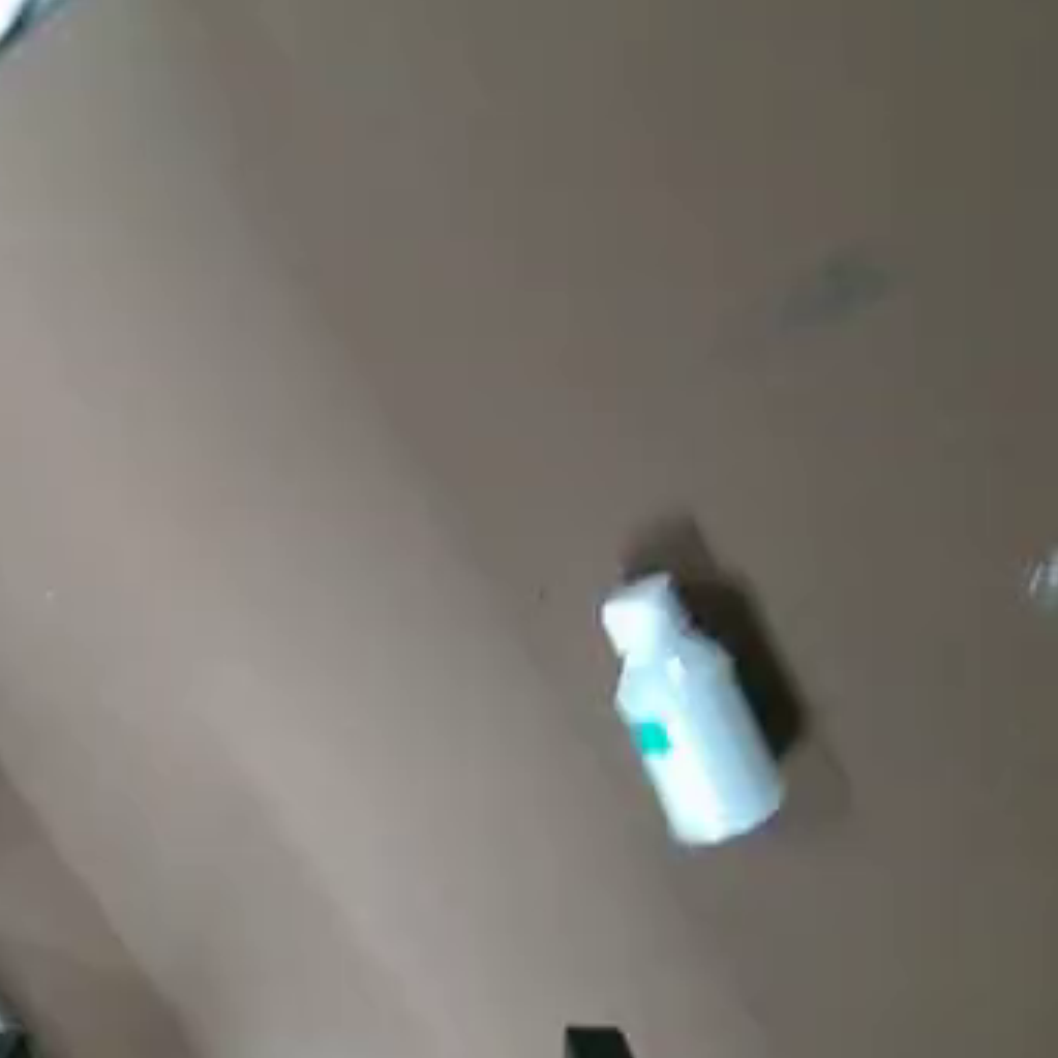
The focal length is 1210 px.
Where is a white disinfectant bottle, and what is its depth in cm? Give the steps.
Location: (696, 736)
Edge pixels: (631, 584), (738, 832)
Size in the image = sqrt((738 - 631)**2 + (832 - 584)**2) = 270 px
True size ~ 10.4 cm
Depth = focal length * true size / size in the image = 1210 * 10.4 / 270 = 46.6 cm
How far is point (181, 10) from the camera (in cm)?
46.1
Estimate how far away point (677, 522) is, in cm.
47.8
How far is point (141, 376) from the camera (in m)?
0.498
